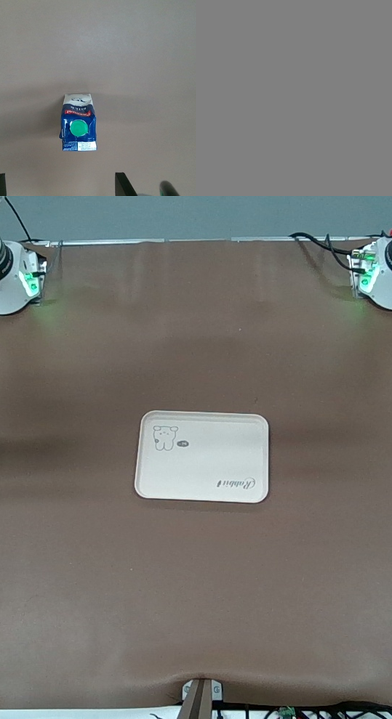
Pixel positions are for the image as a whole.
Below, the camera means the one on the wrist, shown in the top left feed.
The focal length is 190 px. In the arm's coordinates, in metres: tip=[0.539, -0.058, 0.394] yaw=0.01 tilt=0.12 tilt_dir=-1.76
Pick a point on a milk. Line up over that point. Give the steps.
Milk: at (79, 129)
Where the gripper would land: (68, 112)
Gap right in the picture ≈ 0.021 m
Gap up in the picture ≈ -0.025 m
Picture right, in the arm's axes = (cos(yaw), sin(yaw)) = (cos(0.01), sin(0.01)) = (1.000, 0.010)
Picture up, in the arm's axes = (-sin(yaw), cos(yaw)) = (-0.010, 1.000)
Move = gap right × picture right + gap up × picture up = 0.021 × (1.000, 0.010) + (-0.025) × (-0.010, 1.000) = (0.021, -0.025) m
New position = tip + move = (0.539, -0.058) + (0.021, -0.025) = (0.560, -0.083) m
Length of the move = √(0.021² + (-0.025)²) = 0.033 m
Lined up before moving (within 0.02 m)? 0.033 ≥ 0.02, so no
